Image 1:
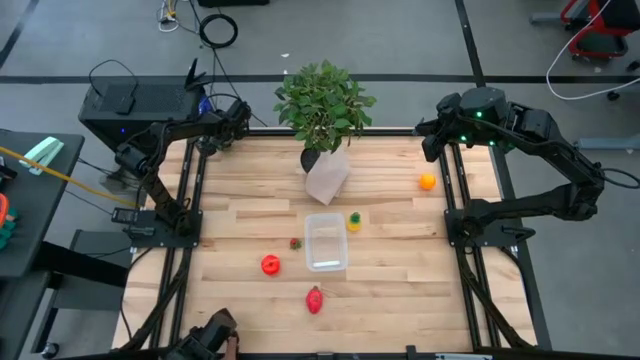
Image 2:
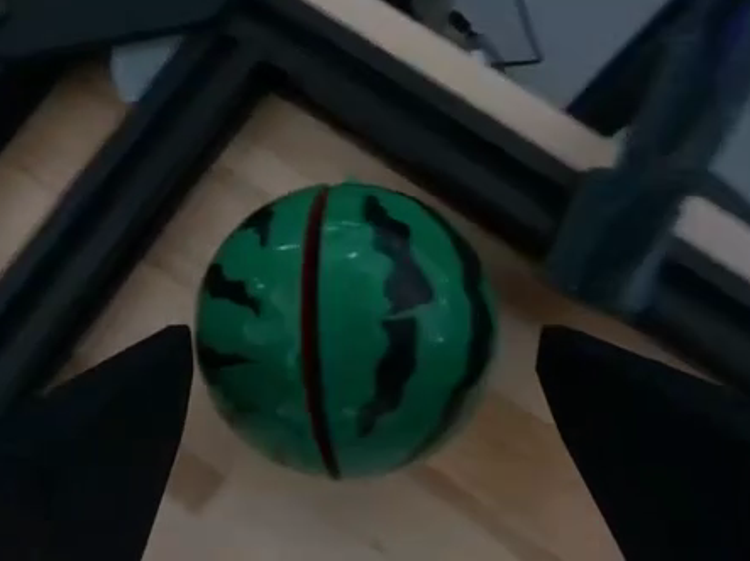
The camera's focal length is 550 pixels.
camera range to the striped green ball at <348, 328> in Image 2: 9.8 cm
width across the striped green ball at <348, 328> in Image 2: 5.8 cm
